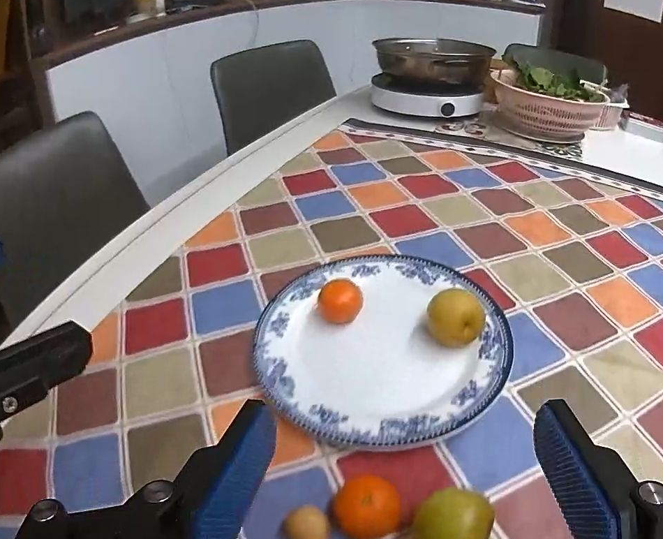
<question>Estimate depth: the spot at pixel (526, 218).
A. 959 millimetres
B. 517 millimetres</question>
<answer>B</answer>
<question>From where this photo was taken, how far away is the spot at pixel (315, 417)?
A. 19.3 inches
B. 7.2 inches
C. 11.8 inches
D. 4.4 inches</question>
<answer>C</answer>
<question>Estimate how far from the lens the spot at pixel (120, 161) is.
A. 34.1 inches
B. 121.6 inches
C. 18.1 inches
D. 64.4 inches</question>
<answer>A</answer>
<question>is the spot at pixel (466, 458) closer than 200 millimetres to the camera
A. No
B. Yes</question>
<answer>A</answer>
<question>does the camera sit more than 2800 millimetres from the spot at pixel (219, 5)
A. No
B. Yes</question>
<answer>A</answer>
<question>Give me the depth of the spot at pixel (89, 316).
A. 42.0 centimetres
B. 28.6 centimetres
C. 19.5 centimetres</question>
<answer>A</answer>
